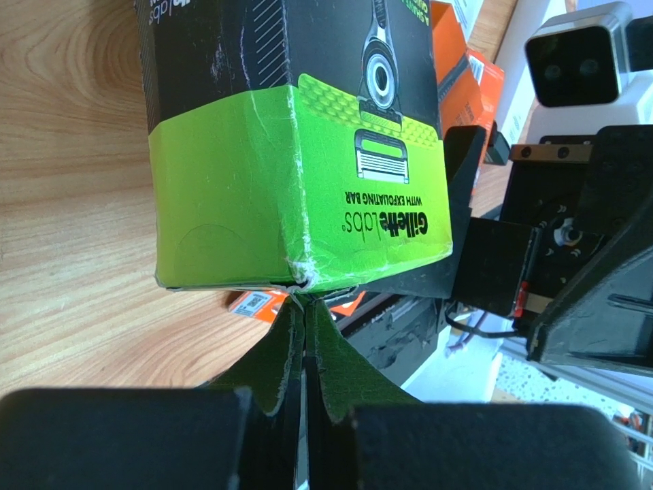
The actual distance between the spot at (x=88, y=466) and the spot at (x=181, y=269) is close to 8 cm.
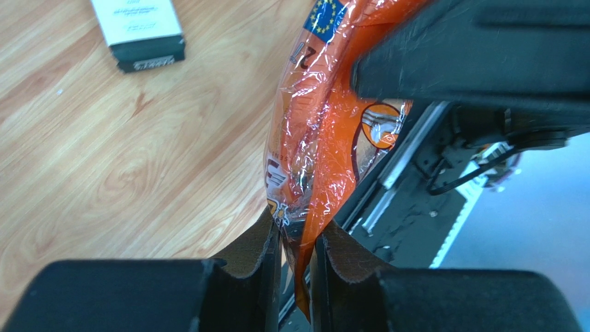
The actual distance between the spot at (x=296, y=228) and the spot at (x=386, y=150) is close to 4 cm.
